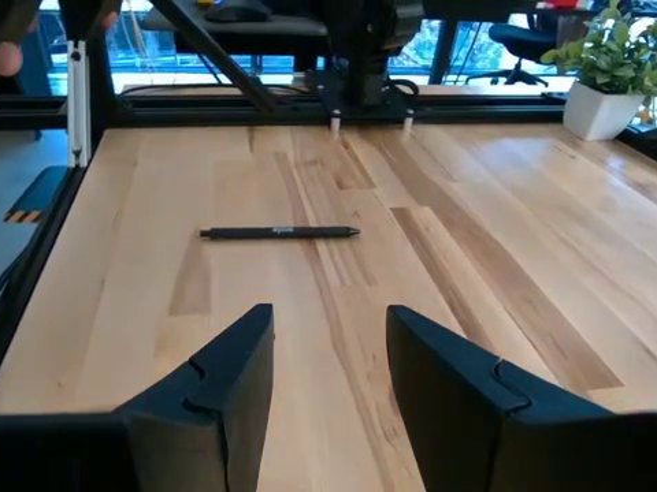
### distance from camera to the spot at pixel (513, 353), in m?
0.322

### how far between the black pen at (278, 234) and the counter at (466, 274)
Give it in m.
0.167

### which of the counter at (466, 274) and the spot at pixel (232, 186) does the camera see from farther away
spot at pixel (232, 186)

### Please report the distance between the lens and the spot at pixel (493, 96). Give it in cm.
74.0

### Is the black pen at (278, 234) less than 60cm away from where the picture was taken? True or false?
True

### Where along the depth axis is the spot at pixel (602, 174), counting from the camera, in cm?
58.2

